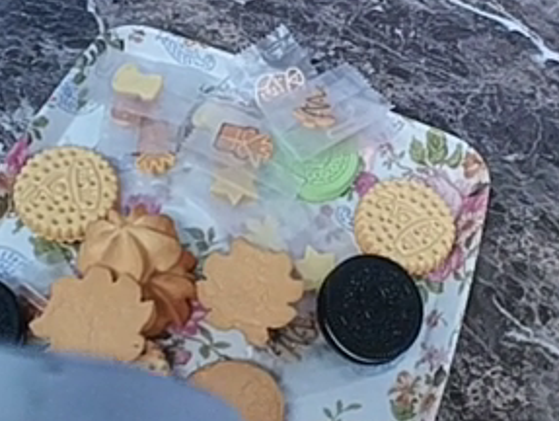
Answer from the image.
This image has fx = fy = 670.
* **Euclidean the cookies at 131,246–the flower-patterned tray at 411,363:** 4.9 inches
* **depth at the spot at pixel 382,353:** 10.4 inches
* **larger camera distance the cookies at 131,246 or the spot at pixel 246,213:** The spot at pixel 246,213
